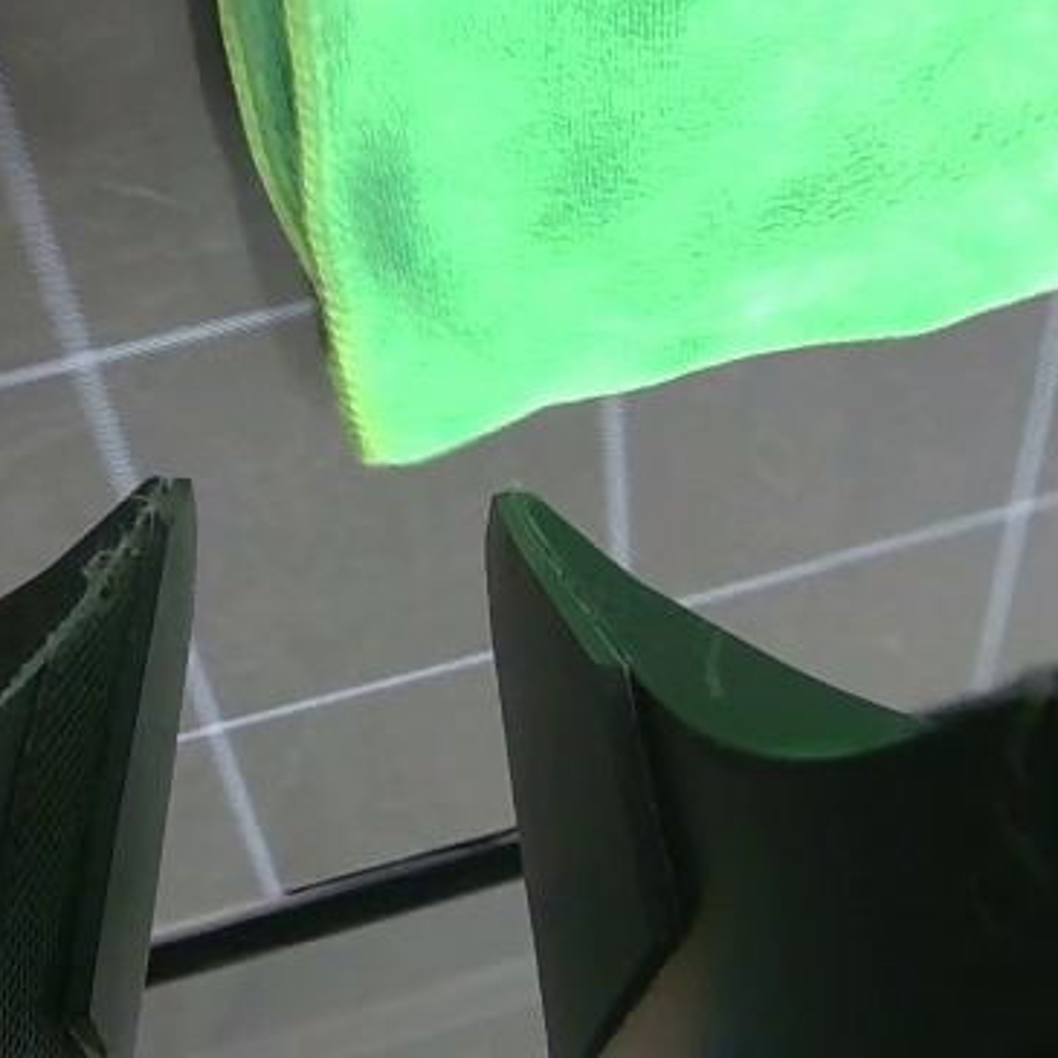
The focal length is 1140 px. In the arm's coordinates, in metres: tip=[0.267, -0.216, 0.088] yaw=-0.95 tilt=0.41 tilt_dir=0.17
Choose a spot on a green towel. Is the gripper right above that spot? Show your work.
Green towel: pixel (688, 15)
Going straight down, the gripper lands at: (266, 268)
Offset right in the image ≈ 0.066 m
Offset up in the image ≈ 0.050 m
Image right, in the arm's axes = (cos(yaw), sin(yaw)) = (cos(-0.95), sin(-0.95)) = (0.582, -0.813)
Image up, in the arm's axes = (-sin(yaw), cos(yaw)) = (0.813, 0.582)
Move = offset right × image right + offset up × image up = 0.066 × (0.582, -0.813) + 0.050 × (0.813, 0.582) = (0.079, -0.025) m
Target = tip + move = (0.267, -0.216) + (0.079, -0.025) = (0.346, -0.241) m
Distance to move = √(0.079² + (-0.025)²) = 0.083 m
Lined up (within 0.02 m)? 0.083 ≥ 0.02, so no
